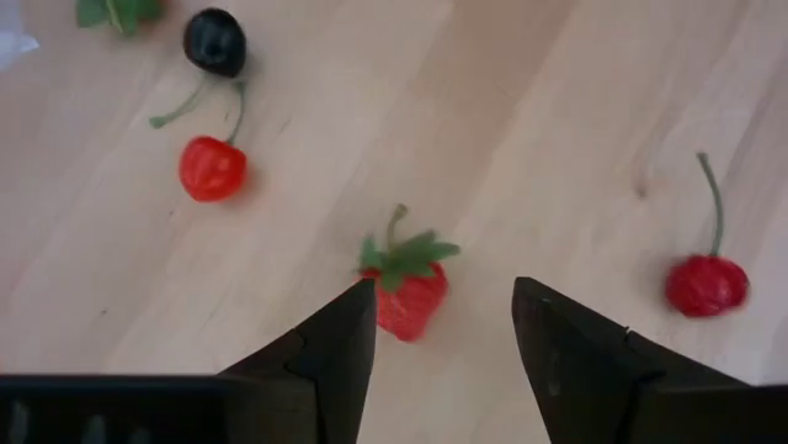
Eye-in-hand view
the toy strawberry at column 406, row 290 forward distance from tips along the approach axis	0.019 meters
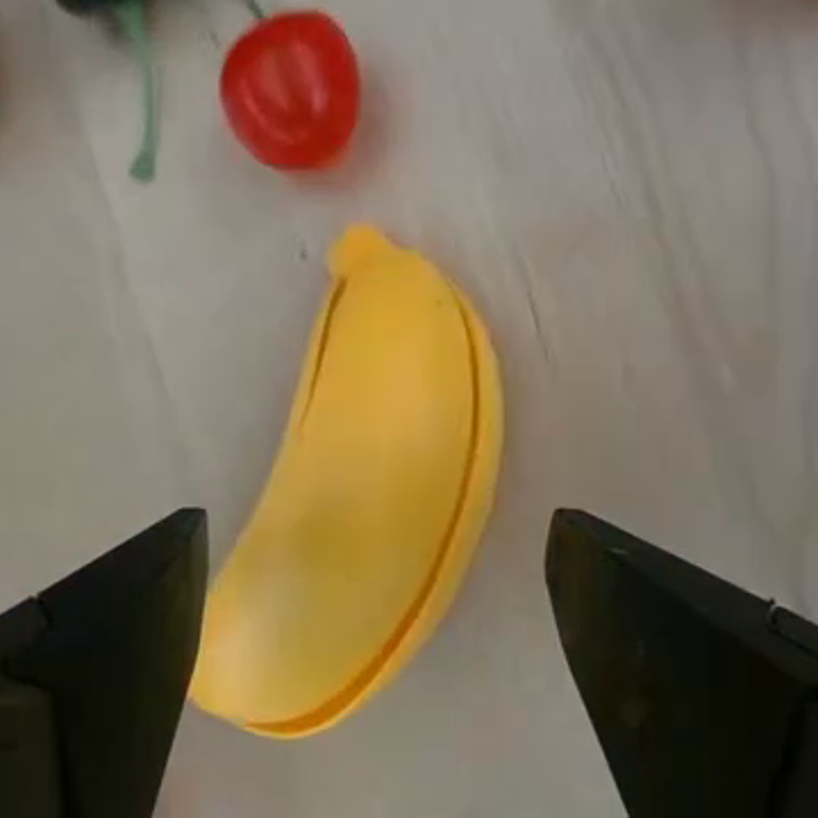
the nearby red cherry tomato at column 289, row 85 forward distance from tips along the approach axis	0.033 meters
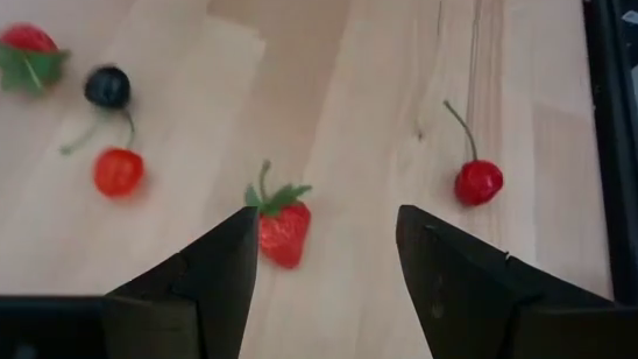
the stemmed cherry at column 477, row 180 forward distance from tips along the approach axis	0.099 meters
